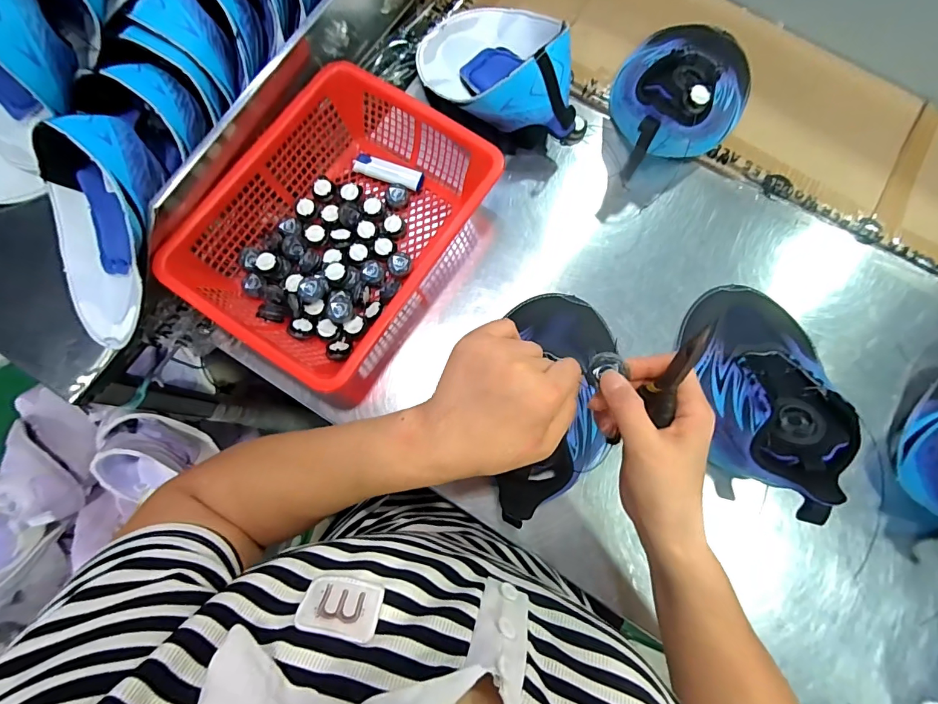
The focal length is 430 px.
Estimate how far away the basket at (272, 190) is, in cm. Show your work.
Endpoints: (420, 101), (243, 344)
Physical size ≈ 32.6 cm
Size in pixels = √((420 − 243)² + (344 − 101)²) = 301 px
Depth = focal length × physical size ÷ size in pixels = 430 × 32.6 ÷ 301 = 46.6 cm
